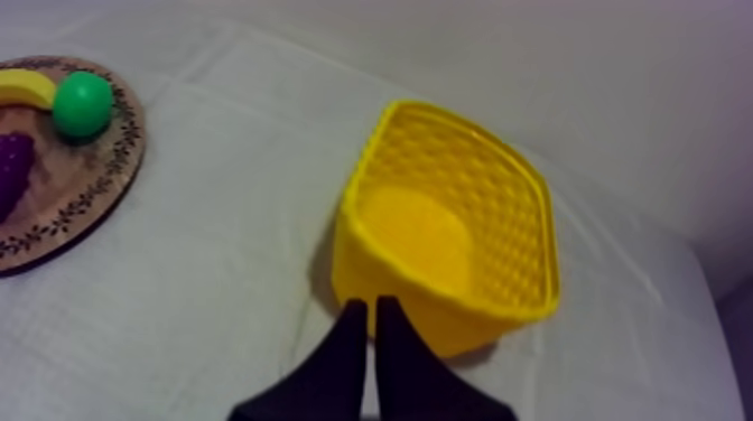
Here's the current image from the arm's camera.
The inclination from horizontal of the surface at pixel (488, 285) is 69 deg.
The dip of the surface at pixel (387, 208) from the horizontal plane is 3 deg.
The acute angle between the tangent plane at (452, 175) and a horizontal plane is 82 deg.
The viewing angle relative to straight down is 47 deg.
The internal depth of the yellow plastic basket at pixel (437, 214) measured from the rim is 4.2 inches.
